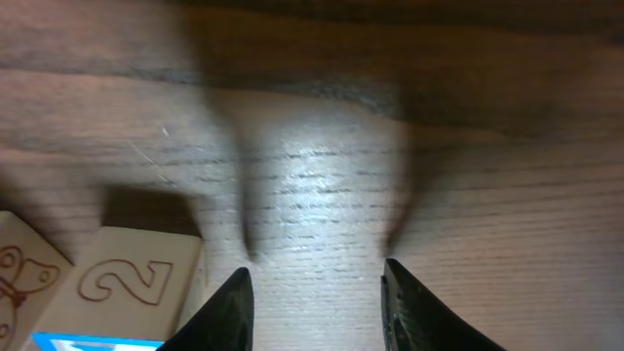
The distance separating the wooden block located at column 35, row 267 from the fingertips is 7.8 centimeters.
